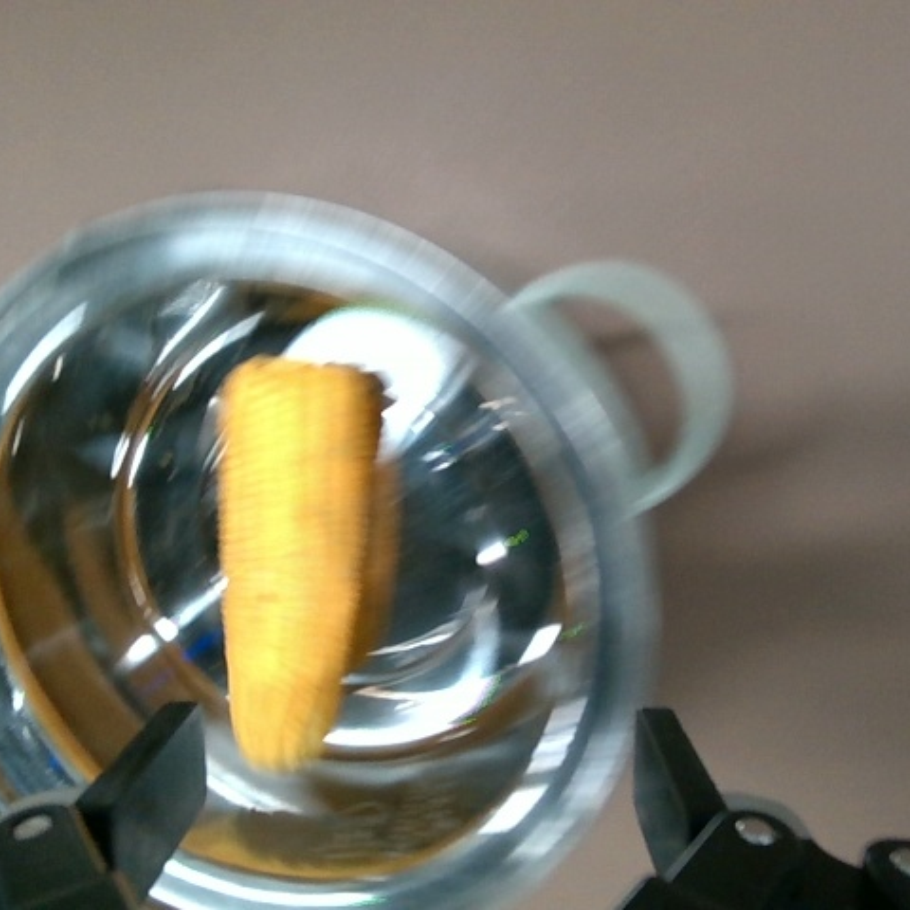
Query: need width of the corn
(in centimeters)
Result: roughly 6.4 centimeters
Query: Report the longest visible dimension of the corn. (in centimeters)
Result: roughly 13.9 centimeters
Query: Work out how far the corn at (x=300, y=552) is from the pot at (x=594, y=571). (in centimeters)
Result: roughly 9.4 centimeters
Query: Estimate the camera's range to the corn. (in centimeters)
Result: roughly 23.8 centimeters
